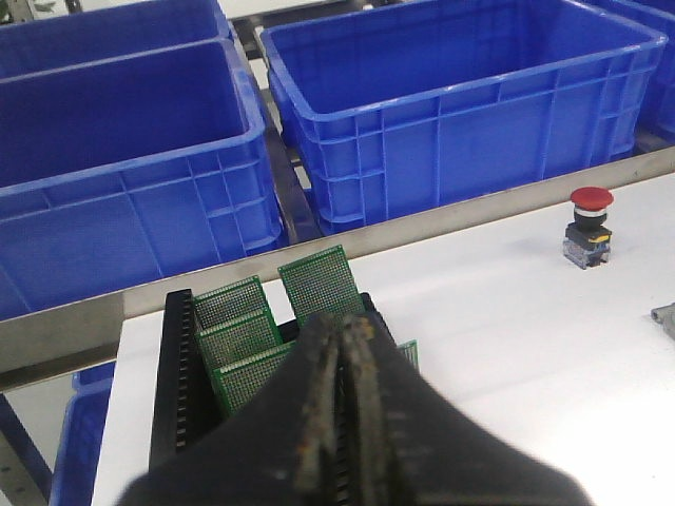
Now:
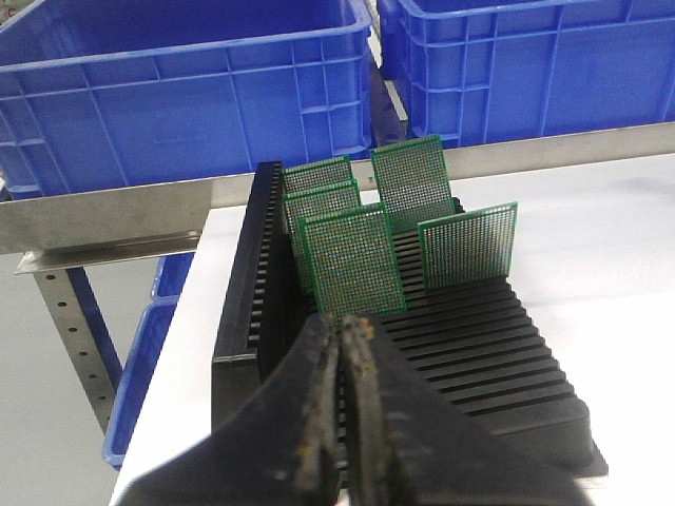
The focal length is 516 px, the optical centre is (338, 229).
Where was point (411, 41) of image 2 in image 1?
[306, 136]
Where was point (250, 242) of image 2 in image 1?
[164, 414]
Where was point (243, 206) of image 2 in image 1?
[159, 314]
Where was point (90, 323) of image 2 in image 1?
[9, 437]
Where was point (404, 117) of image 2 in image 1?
[311, 188]
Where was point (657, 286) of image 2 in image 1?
[551, 364]
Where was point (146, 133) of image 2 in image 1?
[43, 258]
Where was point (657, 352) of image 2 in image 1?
[556, 443]
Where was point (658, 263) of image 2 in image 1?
[551, 336]
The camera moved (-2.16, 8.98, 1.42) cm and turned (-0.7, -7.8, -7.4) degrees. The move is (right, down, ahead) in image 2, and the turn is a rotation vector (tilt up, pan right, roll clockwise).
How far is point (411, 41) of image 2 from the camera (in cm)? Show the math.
Same point in image 1: (306, 136)
Lens distortion: small
Without the rotation = (306, 136) rotated by (0.7, 7.8, 7.4) degrees = (389, 130)
Shift in y = 130 - 41 = 89 px
Pixels from centre = 130 - 229 = -99 px
Depth = (focal length * move down - pixels from centre * move ahead) / shift = (516 * 8.98 - (-99) * 1.42) / 89 = (4633.68 - (-140.58)) / 89 = 4774.26 / 89 = 53.6 cm
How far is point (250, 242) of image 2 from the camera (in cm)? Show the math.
Same point in image 1: (164, 414)
Lens distortion: small
Without the rotation = (164, 414) rotated by (0.7, 7.8, 7.4) degrees = (219, 382)
Shift in y = 382 - 242 = 140 px
Pixels from centre = 382 - 229 = 153 px
Depth = (focal length * move down - pixels from centre * move ahead) / shift = (516 * 8.98 - 153 * 1.42) / 140 = (4633.68 - 217.26) / 140 = 4416.42 / 140 = 31.5 cm
